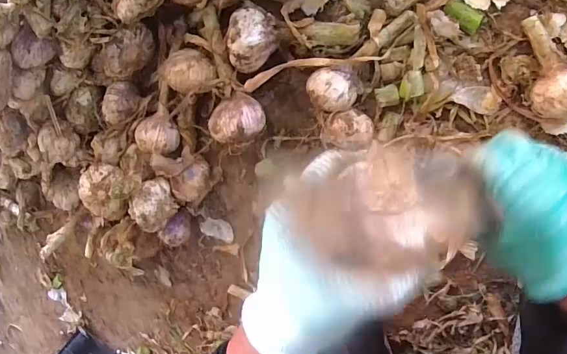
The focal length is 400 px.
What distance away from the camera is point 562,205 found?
0.541 feet

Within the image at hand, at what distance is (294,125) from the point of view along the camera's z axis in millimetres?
402

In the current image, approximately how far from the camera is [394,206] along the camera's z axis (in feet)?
0.57

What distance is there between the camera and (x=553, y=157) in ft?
0.61

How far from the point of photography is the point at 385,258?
0.524ft

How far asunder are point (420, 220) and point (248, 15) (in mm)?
244

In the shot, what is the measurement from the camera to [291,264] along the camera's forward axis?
18.0 cm

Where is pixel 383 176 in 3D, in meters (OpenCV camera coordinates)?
(0.045, 0.000, 0.178)

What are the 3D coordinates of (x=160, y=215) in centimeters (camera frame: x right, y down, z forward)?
(-12.8, 3.4, 39.7)

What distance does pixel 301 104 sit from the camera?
39.8cm

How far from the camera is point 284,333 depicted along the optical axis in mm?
183

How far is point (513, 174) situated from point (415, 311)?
0.28m

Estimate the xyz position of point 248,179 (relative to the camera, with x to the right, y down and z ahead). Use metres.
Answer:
(-0.037, 0.001, 0.423)

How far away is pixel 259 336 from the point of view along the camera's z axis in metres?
0.20
